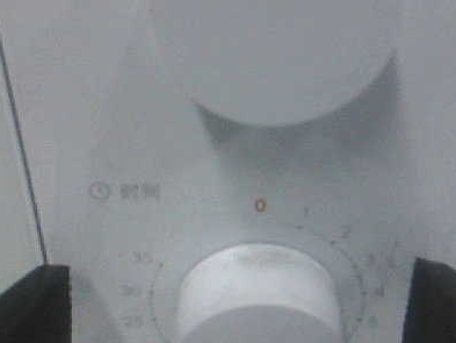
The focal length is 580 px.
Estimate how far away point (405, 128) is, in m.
0.110
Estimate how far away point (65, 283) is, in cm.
11.3
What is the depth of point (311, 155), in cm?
11.2
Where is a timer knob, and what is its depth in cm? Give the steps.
Pixel: (258, 335)
Endpoints: (175, 336), (342, 327)
Size in pixels = sqrt((342 - 175)^2 + (336 - 327)^2) = 167 px
True size ≈ 3.4 cm
Distance from the camera = focal length * true size / size in pixels = 580 * 3.4 / 167 = 11.8 cm
